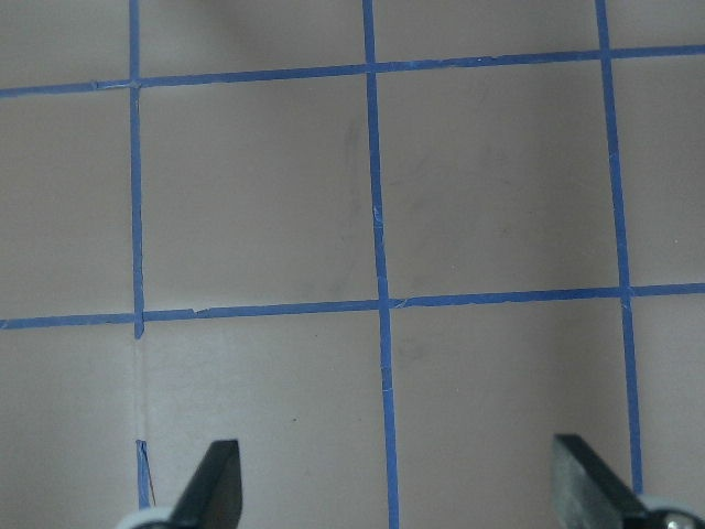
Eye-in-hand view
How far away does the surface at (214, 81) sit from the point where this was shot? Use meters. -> 0.519 meters
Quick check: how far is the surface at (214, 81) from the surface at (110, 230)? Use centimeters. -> 18.4 centimeters
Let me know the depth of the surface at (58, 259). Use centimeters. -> 51.5 centimeters
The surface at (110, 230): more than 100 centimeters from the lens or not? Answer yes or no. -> no
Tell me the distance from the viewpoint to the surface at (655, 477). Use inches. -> 19.5 inches
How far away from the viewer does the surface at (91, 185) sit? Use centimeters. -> 51.7 centimeters
